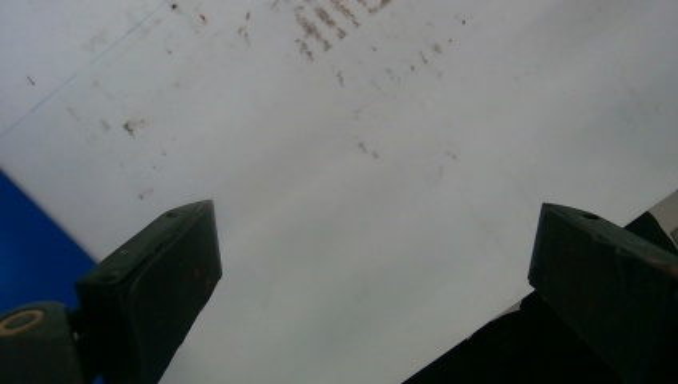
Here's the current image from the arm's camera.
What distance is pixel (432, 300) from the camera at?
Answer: The depth is 28.9 cm.
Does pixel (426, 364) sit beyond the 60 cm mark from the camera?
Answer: no
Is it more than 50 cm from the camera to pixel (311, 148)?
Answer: no
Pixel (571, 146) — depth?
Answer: Pixel (571, 146) sits about 27.4 cm away.
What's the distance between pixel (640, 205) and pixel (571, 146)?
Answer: Best guess: 9.0 cm.
